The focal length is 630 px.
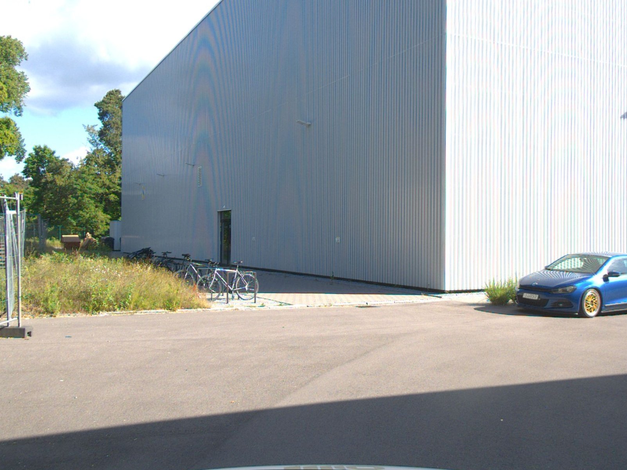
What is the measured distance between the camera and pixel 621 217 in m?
21.7

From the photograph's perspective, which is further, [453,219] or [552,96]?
[552,96]

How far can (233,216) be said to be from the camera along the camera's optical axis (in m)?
33.8

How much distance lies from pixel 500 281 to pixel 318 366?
1298 centimetres

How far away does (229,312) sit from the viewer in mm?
13790

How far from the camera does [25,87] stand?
6305 centimetres

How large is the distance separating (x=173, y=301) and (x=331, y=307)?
12.6 feet

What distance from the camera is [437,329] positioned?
35.7 feet

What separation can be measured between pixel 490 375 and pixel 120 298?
28.7ft

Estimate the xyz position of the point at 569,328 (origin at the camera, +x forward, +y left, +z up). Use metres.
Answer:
(12.08, -4.84, -1.68)

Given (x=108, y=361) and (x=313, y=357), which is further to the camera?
(x=313, y=357)

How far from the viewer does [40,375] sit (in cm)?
689

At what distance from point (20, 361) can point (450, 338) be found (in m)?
6.14

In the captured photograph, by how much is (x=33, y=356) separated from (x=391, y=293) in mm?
12147

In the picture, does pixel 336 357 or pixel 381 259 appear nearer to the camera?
pixel 336 357

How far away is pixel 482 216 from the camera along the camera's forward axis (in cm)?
1893

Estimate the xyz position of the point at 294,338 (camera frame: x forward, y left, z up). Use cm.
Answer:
(951, 29, -148)

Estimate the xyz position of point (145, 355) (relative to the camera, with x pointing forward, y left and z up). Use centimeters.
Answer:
(808, 215, -147)

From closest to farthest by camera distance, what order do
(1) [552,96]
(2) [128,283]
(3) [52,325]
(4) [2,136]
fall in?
(3) [52,325]
(2) [128,283]
(1) [552,96]
(4) [2,136]

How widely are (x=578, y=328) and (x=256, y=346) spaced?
6731 mm

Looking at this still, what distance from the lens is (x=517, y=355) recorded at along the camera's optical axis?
8.91 metres

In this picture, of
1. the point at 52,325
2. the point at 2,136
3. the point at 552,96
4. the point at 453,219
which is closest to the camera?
the point at 52,325

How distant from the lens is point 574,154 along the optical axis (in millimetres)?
20701
